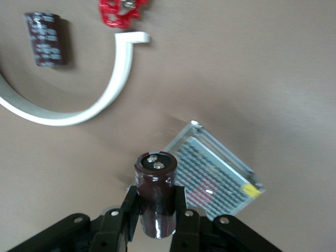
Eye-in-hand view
How wide is the dark brown electrolytic capacitor at (156, 191) from the gripper's point of view? (in cm)
The span of the dark brown electrolytic capacitor at (156, 191) from edge to edge is 2.6cm.
Nearer to camera: the dark brown electrolytic capacitor at (156, 191), or the white curved strip at (102, 104)?
Between the dark brown electrolytic capacitor at (156, 191) and the white curved strip at (102, 104), the one more in the foreground is the dark brown electrolytic capacitor.
how far is the white curved strip at (102, 104) from the dark brown electrolytic capacitor at (156, 191) in real life
(in cm)
The Euclidean distance from the dark brown electrolytic capacitor at (156, 191) to the white curved strip at (102, 104) measures 11.6cm.
How much does the dark brown electrolytic capacitor at (156, 191) measure along its longest side? (in cm)
From one end to the other, the dark brown electrolytic capacitor at (156, 191) is roughly 6.6cm.
